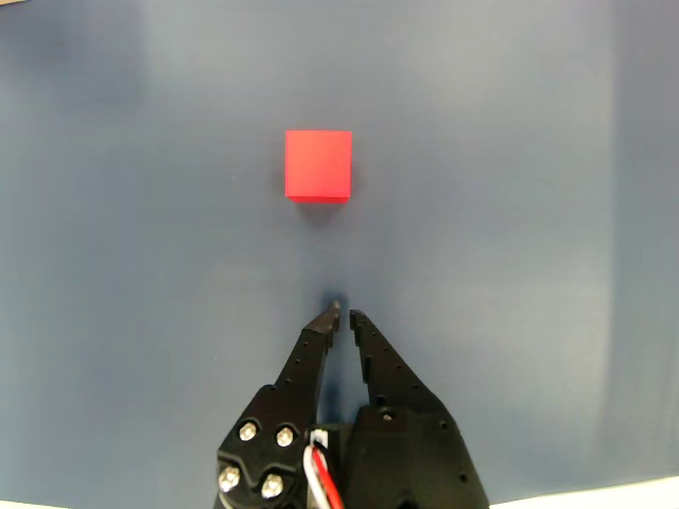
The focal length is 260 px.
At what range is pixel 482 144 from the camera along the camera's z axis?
0.463ft

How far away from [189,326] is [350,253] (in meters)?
0.097

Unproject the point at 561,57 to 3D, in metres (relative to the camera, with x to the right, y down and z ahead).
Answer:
(0.125, -0.107, 0.139)

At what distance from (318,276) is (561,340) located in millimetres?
139

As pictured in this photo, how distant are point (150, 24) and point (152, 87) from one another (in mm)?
35

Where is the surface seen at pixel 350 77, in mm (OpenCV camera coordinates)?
(10, -95, 140)

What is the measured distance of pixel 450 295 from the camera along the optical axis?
144 millimetres

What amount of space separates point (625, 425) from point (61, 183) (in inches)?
13.57

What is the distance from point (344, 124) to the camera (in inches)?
5.54

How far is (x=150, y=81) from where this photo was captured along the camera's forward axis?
5.52 inches

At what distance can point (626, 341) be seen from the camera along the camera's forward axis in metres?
0.143

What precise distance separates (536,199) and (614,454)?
0.153 metres

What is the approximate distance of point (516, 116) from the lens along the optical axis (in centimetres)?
14.0

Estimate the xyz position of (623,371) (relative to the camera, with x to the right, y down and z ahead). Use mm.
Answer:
(164, 66, 144)

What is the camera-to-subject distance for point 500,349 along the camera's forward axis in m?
0.144

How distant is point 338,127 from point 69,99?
149 millimetres

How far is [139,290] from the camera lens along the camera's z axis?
0.144m

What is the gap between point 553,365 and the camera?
144mm
